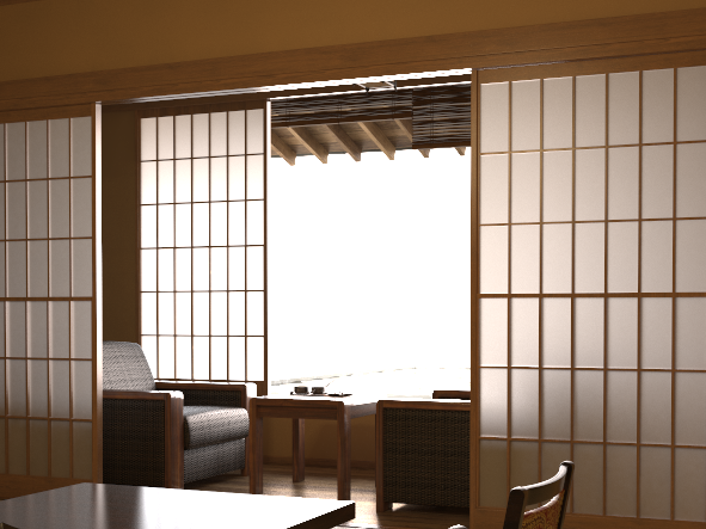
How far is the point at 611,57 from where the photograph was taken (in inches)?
165

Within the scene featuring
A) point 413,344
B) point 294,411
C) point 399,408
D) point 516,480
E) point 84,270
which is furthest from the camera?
point 413,344

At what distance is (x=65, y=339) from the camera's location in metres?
8.63

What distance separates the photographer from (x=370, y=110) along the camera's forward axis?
6.53 metres

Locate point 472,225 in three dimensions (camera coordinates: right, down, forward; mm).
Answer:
(498, -163, 4403)

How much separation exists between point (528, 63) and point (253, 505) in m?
2.20

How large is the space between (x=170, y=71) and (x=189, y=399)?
6.77 feet

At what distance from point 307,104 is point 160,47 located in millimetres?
1749

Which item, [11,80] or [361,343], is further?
[361,343]

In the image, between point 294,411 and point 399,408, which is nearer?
point 399,408

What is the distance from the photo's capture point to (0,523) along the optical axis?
2.65 metres

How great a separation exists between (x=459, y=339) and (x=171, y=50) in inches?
316

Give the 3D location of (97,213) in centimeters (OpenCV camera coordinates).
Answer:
(-123, -24, 522)

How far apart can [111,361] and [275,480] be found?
1.14 metres

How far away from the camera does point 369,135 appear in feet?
25.9

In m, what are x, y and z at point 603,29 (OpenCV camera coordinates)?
(0.99, -0.92, 4.18)

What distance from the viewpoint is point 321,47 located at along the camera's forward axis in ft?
15.4

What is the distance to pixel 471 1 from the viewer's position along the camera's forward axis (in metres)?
4.44

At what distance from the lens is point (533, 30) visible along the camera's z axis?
4300 mm

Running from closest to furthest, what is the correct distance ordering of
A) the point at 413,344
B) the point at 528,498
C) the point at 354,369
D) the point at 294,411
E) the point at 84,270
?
the point at 528,498 < the point at 294,411 < the point at 84,270 < the point at 354,369 < the point at 413,344

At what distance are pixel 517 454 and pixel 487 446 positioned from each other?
20 cm

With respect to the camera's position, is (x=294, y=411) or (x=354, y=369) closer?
(x=294, y=411)

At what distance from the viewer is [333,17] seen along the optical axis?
4.70m
